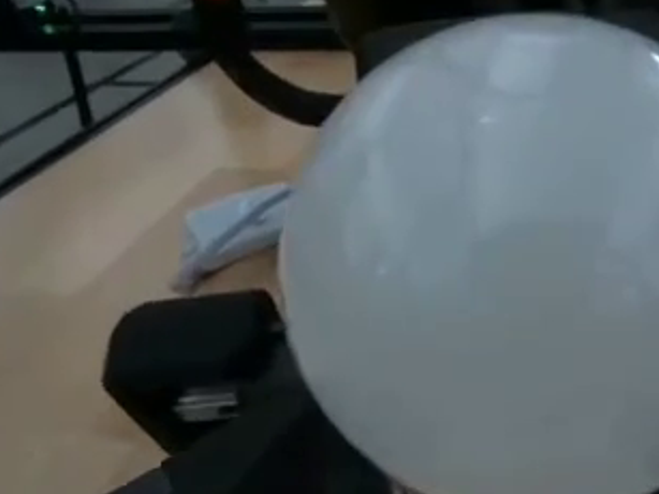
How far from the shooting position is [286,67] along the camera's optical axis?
599 millimetres

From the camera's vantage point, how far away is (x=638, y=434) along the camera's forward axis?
0.063 meters

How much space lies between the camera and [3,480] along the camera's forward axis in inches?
10.01

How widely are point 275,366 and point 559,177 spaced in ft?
0.389

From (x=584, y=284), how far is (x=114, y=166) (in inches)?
17.41

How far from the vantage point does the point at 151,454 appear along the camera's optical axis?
253mm

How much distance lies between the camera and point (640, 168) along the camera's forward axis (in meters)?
0.063

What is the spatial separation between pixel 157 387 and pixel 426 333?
11.8 cm

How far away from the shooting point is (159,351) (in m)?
0.175

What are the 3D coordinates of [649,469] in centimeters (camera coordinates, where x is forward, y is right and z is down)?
(6.5, 3.2, 2.2)

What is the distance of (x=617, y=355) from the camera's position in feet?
0.202

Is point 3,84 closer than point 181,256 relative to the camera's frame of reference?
No

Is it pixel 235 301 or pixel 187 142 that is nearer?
pixel 235 301

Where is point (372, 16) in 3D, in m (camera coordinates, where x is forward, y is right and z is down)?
(0.193, 0.012, -0.062)

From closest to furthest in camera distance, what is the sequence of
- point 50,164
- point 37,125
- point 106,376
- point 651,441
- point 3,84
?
point 651,441
point 106,376
point 50,164
point 37,125
point 3,84

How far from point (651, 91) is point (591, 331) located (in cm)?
2.5

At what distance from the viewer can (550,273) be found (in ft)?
0.204

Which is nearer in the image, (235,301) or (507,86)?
(507,86)

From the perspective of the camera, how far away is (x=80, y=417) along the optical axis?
275 millimetres

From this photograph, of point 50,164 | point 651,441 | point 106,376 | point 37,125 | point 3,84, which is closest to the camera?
point 651,441

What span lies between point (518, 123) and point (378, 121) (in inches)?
0.57

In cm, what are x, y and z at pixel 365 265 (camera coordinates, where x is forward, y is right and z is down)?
(7.0, 0.4, 0.2)

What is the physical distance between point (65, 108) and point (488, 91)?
112.68 inches
